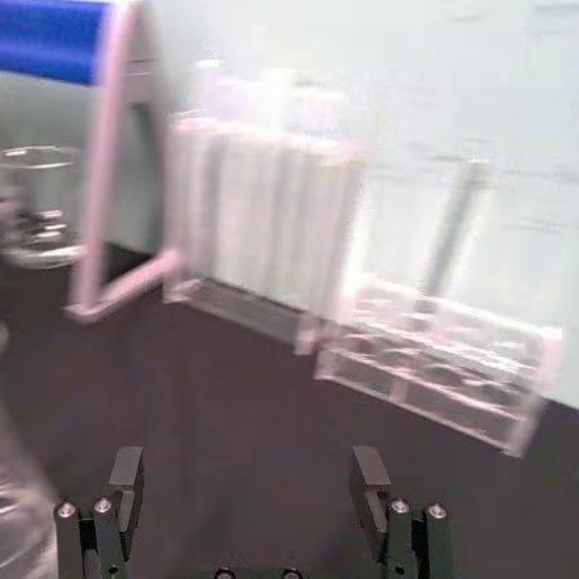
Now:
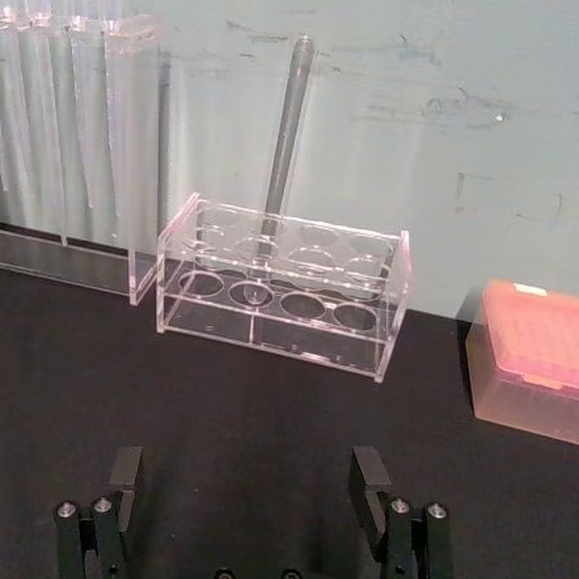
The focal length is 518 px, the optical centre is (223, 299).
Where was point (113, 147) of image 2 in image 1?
[303, 228]
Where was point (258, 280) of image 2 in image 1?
[409, 350]
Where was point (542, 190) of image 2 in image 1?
out of view
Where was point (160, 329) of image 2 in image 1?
[319, 376]
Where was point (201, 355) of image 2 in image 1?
[352, 402]
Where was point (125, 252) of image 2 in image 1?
[297, 311]
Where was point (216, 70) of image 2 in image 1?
[396, 178]
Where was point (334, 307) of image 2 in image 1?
[472, 383]
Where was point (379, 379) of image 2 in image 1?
[508, 451]
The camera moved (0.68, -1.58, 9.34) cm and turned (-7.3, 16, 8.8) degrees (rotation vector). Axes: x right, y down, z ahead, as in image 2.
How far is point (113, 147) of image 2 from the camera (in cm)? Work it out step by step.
Same point in image 1: (303, 228)
Lens distortion: small
With the camera's turn undone = (303, 228) rotated by (7.3, -16, -8.8) degrees = (141, 159)
Shift in x = 141 − 113 = 28 px
Pixels from centre = 141 − 223 = -82 px
Depth = (focal length × move right − pixels from centre × move ahead) / shift = (518 × 0.68 − (-82) × 9.34) / 28 = (352.24 − (-765.88)) / 28 = 1118.12 / 28 = 39.9 cm
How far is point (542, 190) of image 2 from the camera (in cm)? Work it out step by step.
Same point in image 1: out of view, so can't triangulate
Depth by eye ≈ 32.8 cm
